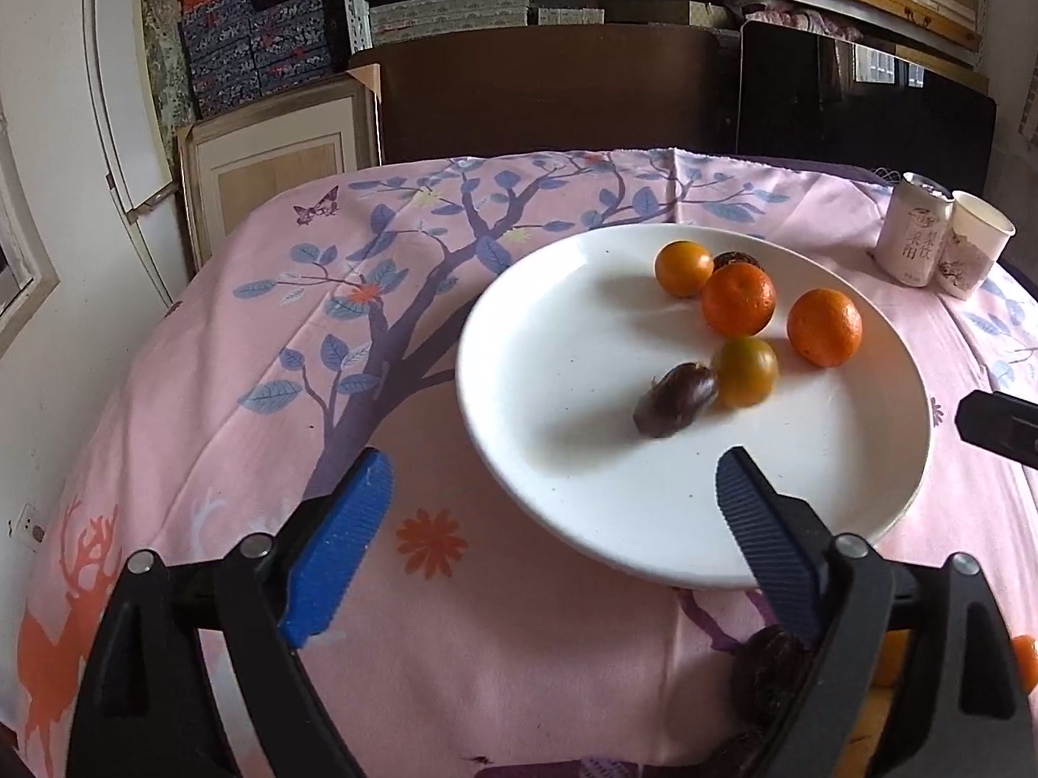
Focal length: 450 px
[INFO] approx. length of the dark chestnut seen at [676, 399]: 4.5 centimetres
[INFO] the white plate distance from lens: 26.1 centimetres
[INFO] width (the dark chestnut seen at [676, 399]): 2.6 centimetres
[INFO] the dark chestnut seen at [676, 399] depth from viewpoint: 20.0 centimetres
